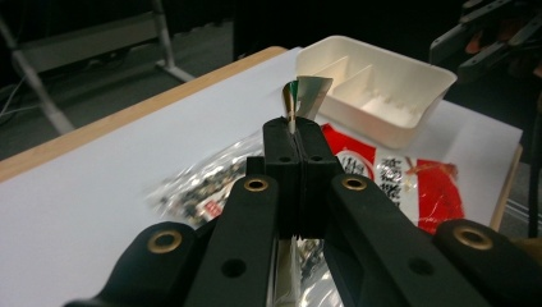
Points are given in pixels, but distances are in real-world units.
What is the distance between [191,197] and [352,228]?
305 mm

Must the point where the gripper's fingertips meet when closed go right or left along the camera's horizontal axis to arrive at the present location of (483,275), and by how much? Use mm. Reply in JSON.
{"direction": "right", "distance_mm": 34}

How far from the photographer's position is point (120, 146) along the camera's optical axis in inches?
16.64

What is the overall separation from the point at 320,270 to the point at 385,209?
24.4 centimetres

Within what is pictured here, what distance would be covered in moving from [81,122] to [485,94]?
178.6 centimetres

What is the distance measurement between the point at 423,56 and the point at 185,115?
0.84 m

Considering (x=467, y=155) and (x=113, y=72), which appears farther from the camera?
(x=113, y=72)

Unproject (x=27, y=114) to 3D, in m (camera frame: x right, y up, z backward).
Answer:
(-1.375, 0.223, -1.556)

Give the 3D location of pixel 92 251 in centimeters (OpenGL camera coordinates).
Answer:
(-19.4, -10.6, -30.0)

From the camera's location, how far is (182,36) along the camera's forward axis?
2.47 m

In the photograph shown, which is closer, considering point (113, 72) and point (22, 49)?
point (22, 49)

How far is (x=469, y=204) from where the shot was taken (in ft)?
1.21

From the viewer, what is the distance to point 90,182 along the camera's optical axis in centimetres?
36.9

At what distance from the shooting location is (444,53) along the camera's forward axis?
0.953 feet

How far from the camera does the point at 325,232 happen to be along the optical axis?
89 mm

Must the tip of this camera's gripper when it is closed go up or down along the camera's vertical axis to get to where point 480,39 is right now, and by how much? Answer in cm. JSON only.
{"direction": "up", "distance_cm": 12.3}

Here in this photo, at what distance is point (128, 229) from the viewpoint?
0.32 meters

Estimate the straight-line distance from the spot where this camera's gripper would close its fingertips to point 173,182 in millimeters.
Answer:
298

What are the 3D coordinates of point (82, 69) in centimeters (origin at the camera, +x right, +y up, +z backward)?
(-133.5, 59.7, -195.0)

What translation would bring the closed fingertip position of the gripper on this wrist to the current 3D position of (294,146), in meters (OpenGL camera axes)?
(0.003, -0.002, 0.013)

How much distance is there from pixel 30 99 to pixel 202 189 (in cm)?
190.0

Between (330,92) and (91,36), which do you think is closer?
(330,92)

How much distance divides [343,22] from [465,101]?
24.43 inches

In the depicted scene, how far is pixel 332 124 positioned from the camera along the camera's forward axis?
486mm

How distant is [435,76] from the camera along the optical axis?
460 mm

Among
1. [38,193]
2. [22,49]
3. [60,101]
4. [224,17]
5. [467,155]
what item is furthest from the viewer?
[224,17]

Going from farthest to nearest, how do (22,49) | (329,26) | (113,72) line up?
(113,72)
(22,49)
(329,26)
